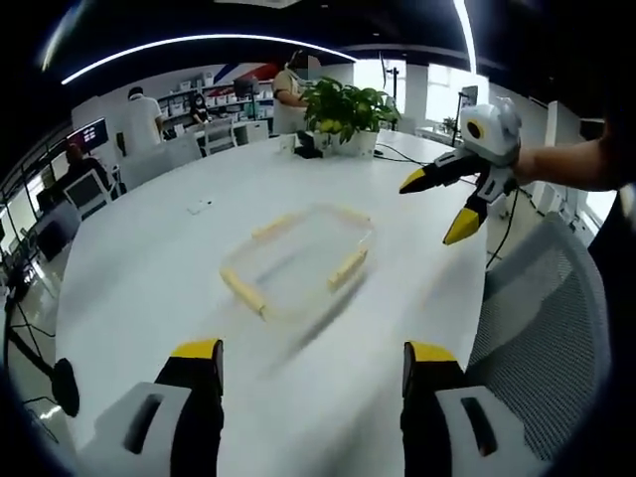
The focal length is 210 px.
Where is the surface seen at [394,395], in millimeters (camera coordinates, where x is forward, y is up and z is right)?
(156, -145, 76)

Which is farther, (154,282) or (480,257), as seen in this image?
(480,257)

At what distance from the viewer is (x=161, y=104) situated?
10.963ft

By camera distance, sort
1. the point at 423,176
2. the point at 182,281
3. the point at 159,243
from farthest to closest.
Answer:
the point at 159,243 → the point at 182,281 → the point at 423,176

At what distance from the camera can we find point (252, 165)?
70.9 centimetres

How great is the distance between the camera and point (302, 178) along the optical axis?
57.7 cm

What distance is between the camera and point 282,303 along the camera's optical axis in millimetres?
249

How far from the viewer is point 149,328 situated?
0.657 feet

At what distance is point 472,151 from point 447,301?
0.208 metres

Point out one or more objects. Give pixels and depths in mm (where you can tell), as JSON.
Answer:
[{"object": "potted plant", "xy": [344, 99], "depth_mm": 621}, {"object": "clear plastic container", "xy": [297, 260]}, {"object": "grey mesh chair", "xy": [543, 328]}, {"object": "white round table", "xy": [149, 268], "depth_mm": 289}]

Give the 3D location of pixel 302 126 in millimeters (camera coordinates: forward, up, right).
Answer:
(1438, 914, -98)

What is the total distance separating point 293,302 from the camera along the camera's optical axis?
251 millimetres

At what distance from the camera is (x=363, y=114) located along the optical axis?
0.649 meters

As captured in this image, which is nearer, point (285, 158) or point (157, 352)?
point (157, 352)

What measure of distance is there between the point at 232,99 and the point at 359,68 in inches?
144.73

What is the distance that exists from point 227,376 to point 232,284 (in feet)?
0.322

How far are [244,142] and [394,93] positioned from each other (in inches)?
92.14

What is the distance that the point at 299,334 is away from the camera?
0.709ft
